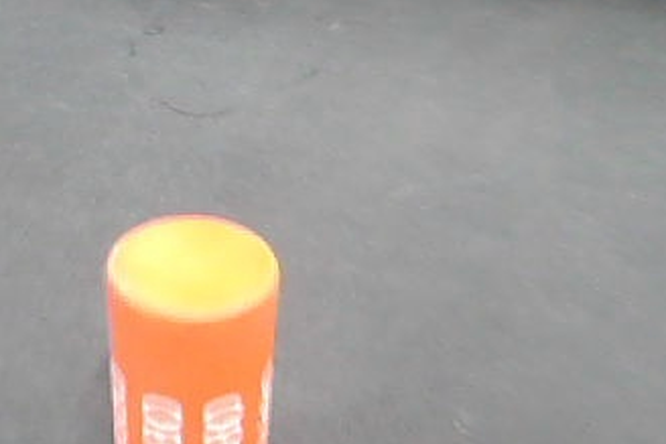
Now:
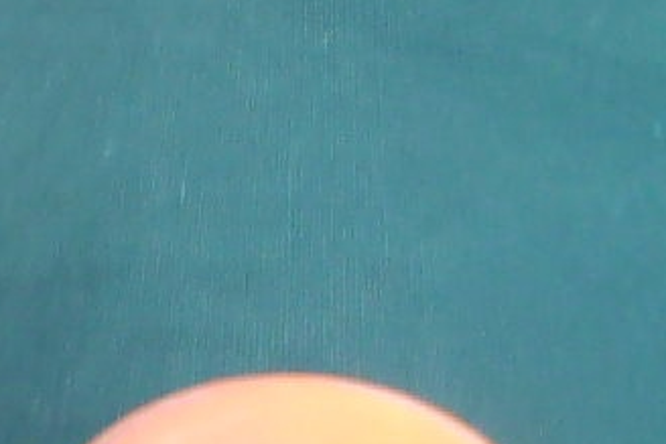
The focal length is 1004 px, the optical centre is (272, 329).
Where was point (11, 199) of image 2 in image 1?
hidden
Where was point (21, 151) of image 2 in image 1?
hidden
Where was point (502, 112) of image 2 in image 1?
out of view
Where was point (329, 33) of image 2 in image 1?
[618, 297]
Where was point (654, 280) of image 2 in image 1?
out of view
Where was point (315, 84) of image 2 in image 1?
[604, 346]
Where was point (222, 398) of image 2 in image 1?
moved
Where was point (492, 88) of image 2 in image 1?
out of view
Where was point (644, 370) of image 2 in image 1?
out of view
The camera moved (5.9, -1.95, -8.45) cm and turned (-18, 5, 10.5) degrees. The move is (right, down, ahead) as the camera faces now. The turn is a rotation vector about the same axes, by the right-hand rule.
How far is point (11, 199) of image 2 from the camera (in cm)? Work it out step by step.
In image 1: hidden, so can't triangulate
Estimated depth ≈ 40.1 cm
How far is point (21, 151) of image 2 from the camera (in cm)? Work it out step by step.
In image 1: hidden, so can't triangulate
Estimated depth ≈ 41.5 cm
